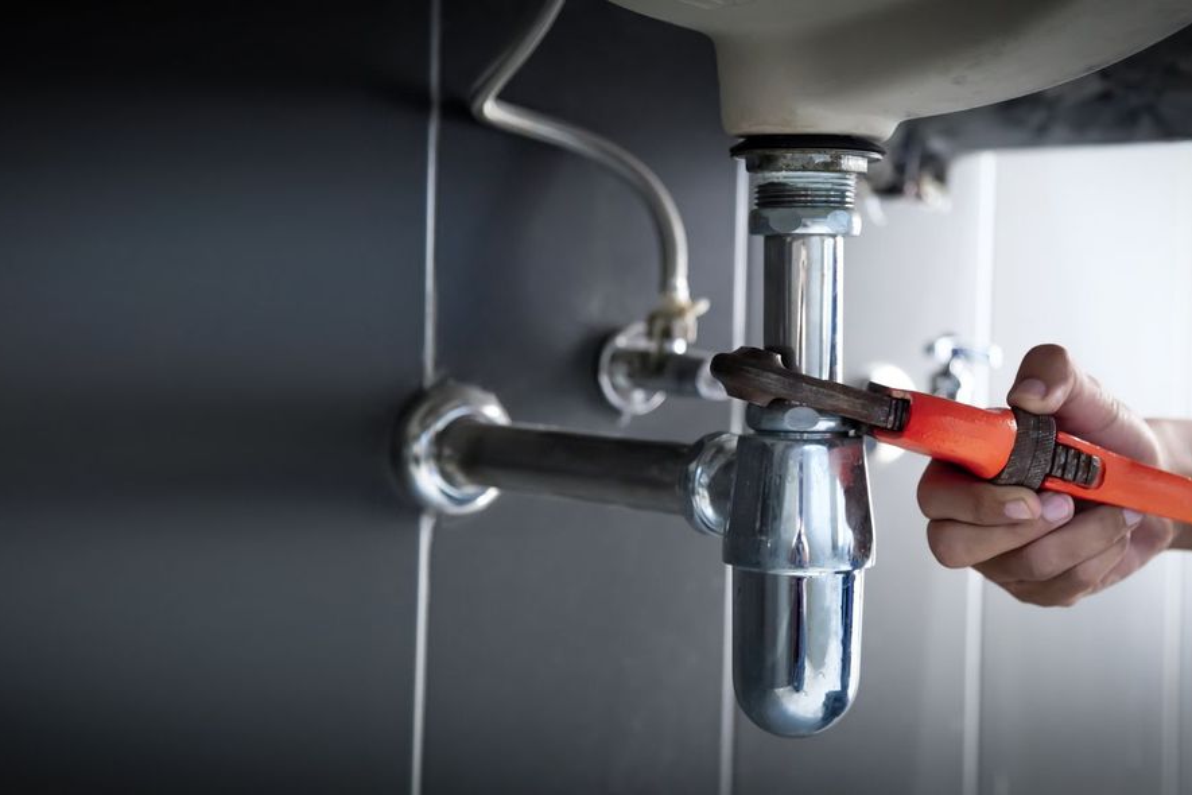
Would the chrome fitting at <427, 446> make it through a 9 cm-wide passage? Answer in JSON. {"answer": true}
